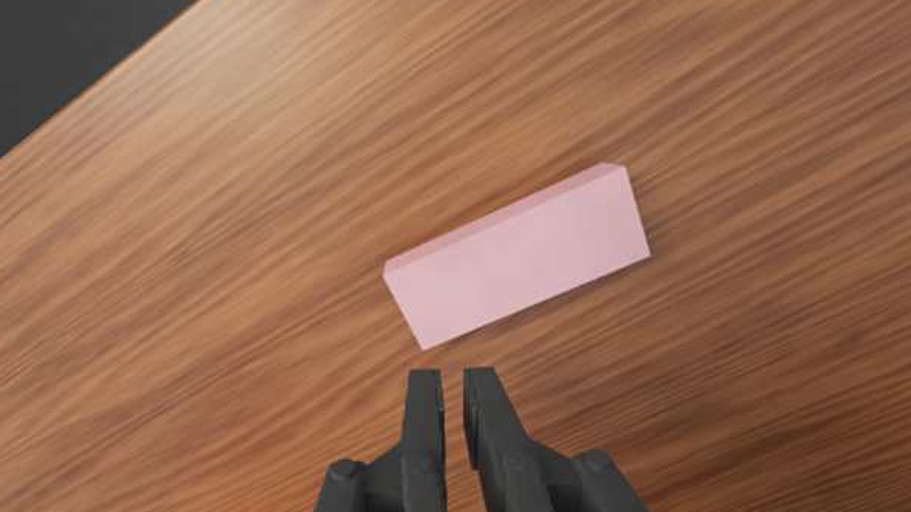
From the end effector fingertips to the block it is 9 centimetres.
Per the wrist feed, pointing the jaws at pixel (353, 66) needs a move up.
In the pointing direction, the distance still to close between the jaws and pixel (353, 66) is 10 centimetres.
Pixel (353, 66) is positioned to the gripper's left.
